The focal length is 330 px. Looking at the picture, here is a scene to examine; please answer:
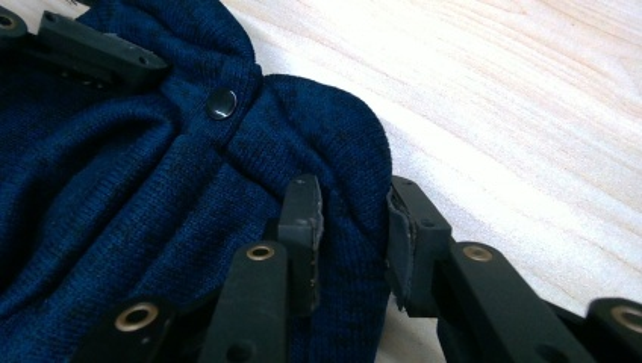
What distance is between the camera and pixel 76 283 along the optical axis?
8.7 centimetres

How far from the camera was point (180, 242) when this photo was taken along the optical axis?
91mm

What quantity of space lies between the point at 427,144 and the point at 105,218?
0.11m

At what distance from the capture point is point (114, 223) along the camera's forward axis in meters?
0.09

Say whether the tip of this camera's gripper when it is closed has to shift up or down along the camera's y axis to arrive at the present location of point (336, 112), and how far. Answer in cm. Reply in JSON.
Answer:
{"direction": "up", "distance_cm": 2.8}

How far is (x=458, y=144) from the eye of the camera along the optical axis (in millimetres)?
123

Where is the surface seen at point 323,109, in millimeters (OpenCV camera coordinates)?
(1, -21, 95)

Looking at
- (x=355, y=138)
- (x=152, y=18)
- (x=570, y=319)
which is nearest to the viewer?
(x=570, y=319)

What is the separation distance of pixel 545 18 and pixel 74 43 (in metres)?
0.17

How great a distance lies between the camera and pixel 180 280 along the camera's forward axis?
9.0 centimetres

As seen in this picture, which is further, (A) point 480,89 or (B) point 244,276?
(A) point 480,89

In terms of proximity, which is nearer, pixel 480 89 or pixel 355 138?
pixel 355 138

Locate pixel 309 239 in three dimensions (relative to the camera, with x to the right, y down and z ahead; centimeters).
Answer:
(-0.2, 1.3, 7.3)

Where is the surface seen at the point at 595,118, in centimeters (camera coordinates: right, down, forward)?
(10.1, -2.3, 11.9)

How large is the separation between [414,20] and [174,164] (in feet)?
0.38

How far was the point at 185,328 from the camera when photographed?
0.06 meters

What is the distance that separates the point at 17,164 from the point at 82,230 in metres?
0.03

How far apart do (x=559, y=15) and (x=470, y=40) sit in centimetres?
3.7

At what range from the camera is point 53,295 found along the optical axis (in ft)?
0.29

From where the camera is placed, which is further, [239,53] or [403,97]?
[403,97]

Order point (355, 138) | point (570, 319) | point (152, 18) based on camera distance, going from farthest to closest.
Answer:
point (152, 18) → point (355, 138) → point (570, 319)

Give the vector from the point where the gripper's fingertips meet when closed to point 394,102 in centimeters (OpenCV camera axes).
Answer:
(2.1, -4.0, 1.8)

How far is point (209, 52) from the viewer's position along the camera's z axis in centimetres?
10.5

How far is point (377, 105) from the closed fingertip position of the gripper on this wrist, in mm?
46

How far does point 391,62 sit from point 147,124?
95 millimetres

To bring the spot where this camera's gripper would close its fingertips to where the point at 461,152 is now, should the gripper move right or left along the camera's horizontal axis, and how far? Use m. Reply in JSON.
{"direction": "right", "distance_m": 0.044}

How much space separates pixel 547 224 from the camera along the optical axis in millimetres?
111
